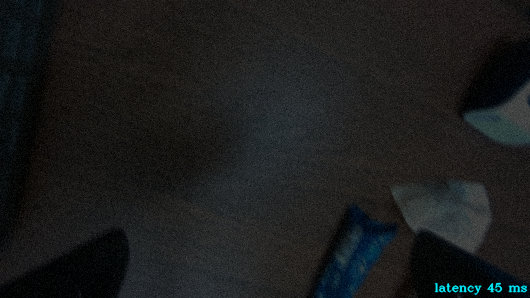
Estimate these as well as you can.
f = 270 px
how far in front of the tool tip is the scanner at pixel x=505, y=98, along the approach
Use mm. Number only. 224
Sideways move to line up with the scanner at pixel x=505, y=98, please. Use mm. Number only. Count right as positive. 269
